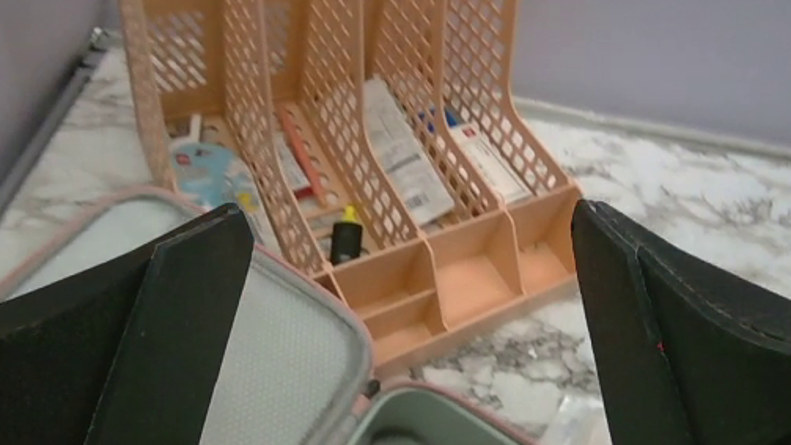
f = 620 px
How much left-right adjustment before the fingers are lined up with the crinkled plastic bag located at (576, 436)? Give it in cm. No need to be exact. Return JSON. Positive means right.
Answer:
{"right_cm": 12}
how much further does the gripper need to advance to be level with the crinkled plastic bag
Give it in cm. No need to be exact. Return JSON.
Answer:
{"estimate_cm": 5}
